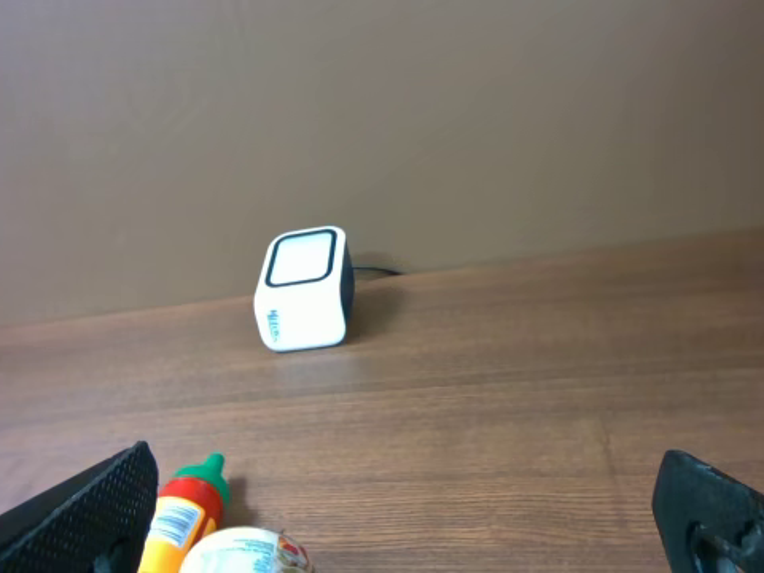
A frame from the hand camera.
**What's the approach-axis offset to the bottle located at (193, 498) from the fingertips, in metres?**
0.154 m

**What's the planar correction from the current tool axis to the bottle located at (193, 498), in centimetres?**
12.9 cm to the left, 17.4 cm down

